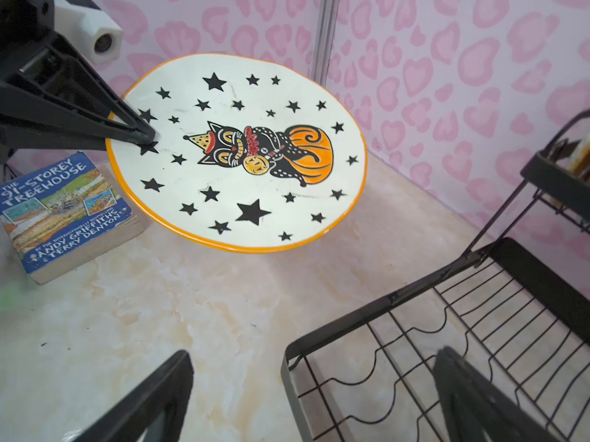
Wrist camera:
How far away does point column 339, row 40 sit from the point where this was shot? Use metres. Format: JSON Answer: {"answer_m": 0.672}
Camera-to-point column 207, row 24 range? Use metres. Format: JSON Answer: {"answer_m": 0.545}
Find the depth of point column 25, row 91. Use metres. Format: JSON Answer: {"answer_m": 0.154}
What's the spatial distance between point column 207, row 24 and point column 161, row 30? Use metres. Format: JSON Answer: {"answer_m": 0.092}
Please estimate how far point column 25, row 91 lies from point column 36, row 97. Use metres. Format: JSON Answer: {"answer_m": 0.006}
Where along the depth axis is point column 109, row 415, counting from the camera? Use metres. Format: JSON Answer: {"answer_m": 0.069}
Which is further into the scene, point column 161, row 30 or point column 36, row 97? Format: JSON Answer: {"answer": "point column 161, row 30"}
